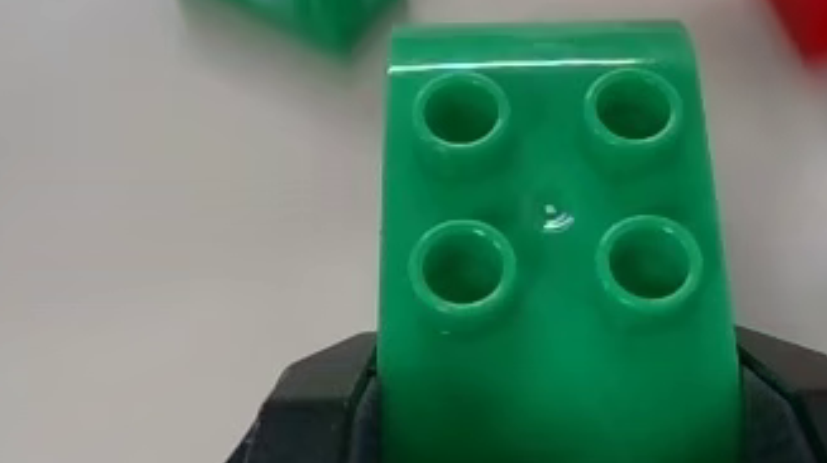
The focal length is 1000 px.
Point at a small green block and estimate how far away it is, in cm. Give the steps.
Location: (555, 307)
Endpoints: (379, 309), (728, 304)
Span in pixels = sqrt((728 - 379)^2 + (309 - 304)^2) = 349 px
Real span ≈ 3.0 cm
Depth = focal length * real span / span in pixels = 1000 * 3.0 / 349 = 8.6 cm
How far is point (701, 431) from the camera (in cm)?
8.2
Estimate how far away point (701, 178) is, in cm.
9.1
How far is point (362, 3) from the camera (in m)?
0.141
